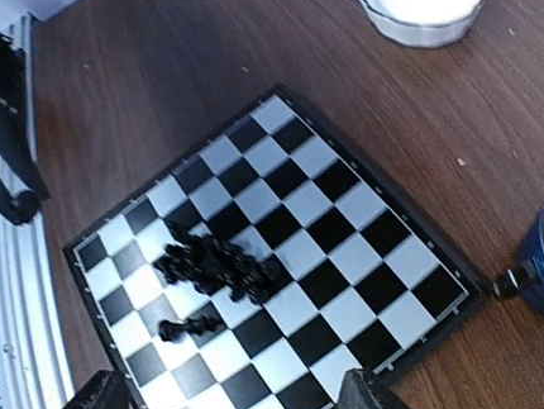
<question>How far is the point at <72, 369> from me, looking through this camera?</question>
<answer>roughly 36.6 cm</answer>
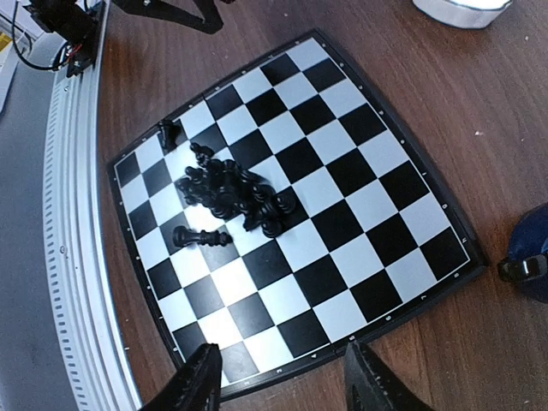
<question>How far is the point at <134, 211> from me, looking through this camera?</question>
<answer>roughly 27.1 cm</answer>
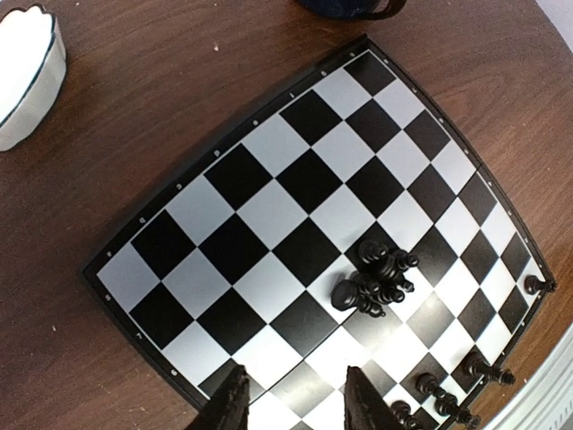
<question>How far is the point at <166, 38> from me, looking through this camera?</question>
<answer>roughly 20.3 cm</answer>
